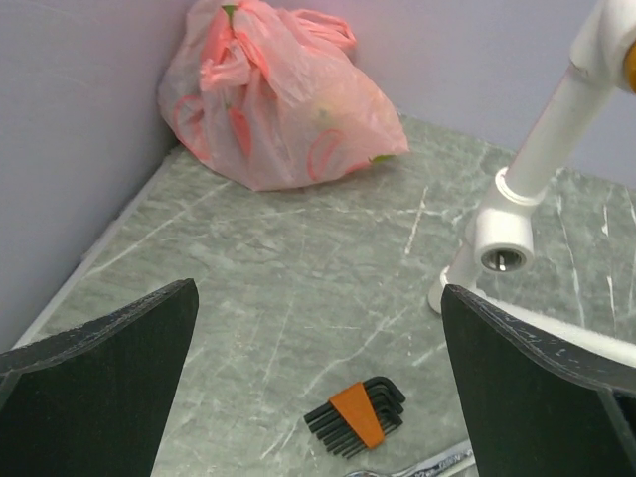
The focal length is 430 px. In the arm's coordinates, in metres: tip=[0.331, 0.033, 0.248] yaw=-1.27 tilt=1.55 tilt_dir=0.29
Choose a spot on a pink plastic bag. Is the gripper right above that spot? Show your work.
Pink plastic bag: pixel (279, 114)
Spot straight below the gripper: (281, 446)
Error right in the picture ~ -0.031 m
Error up in the picture ~ 0.272 m
Picture right, in the arm's axes = (cos(yaw), sin(yaw)) = (cos(-1.27), sin(-1.27)) = (0.296, -0.955)
Picture up, in the arm's axes = (-sin(yaw), cos(yaw)) = (0.955, 0.296)
Move = error right * picture right + error up * picture up = -0.031 * (0.296, -0.955) + 0.272 * (0.955, 0.296) = (0.251, 0.110) m
Goal = tip + move = (0.331, 0.033) + (0.251, 0.110) = (0.582, 0.143) m
Distance to move = sqrt(0.251**2 + 0.110**2) = 0.274 m
Lined up (within 0.02 m)? 0.274 >= 0.02, so no
